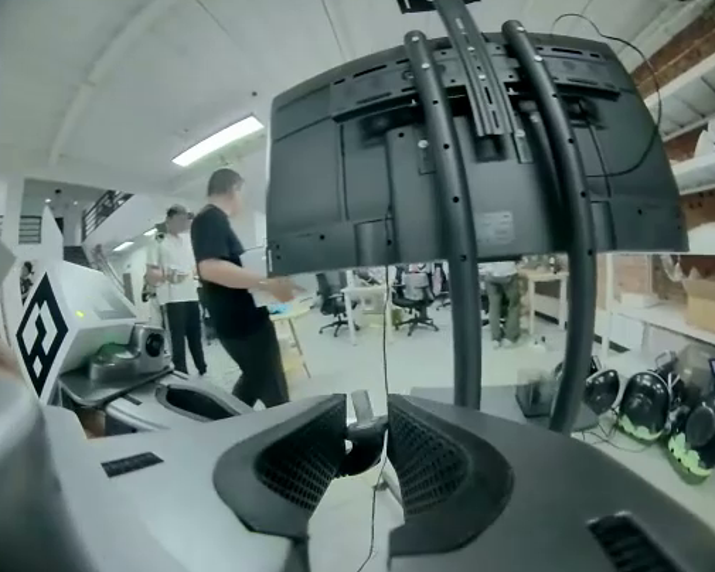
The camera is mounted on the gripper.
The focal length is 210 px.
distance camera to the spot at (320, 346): 306.7 centimetres
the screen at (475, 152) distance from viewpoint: 35.9 centimetres
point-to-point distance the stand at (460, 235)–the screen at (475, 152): 21.4 centimetres
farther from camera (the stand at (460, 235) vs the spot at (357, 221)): the spot at (357, 221)
